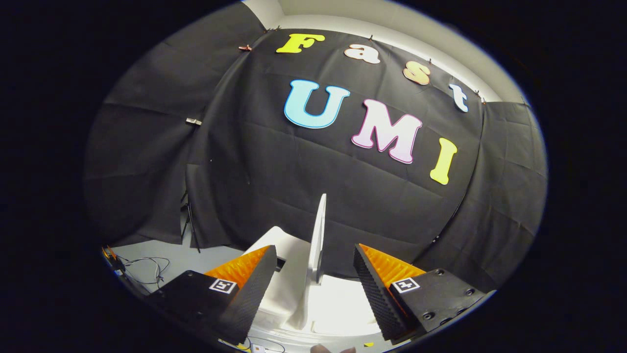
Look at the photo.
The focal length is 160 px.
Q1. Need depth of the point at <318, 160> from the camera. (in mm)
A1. 831 mm.

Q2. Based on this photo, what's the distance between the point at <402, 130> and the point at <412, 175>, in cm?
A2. 29.3 cm.

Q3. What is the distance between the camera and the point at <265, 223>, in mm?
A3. 939 mm.

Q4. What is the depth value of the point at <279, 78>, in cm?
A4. 76.2 cm.

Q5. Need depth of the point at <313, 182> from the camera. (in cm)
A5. 85.4 cm.

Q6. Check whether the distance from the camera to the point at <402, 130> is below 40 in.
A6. Yep.

